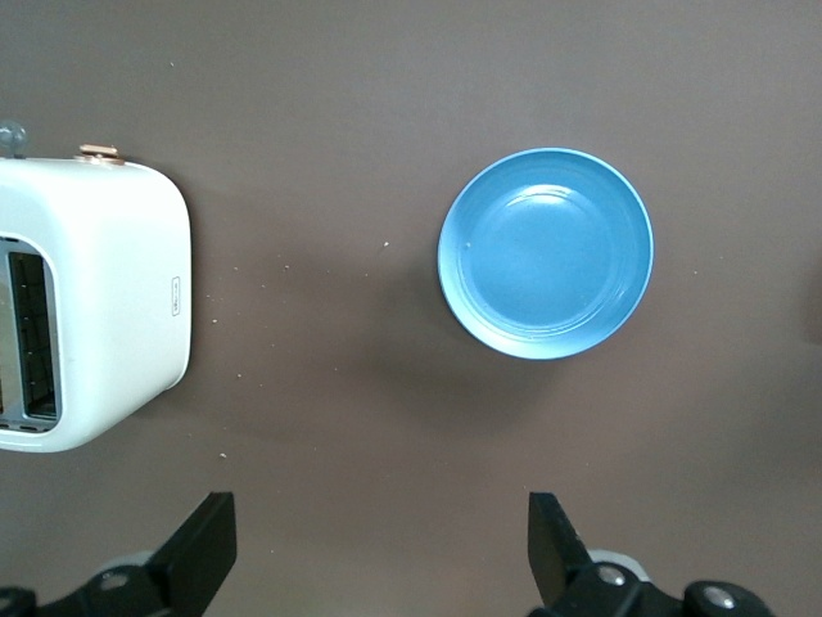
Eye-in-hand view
Would cropping away the left half of this picture keep the white toaster in view?
No
Turning the camera which way, right or left, would succeed in moving the white toaster toward the centre of the frame?
Left
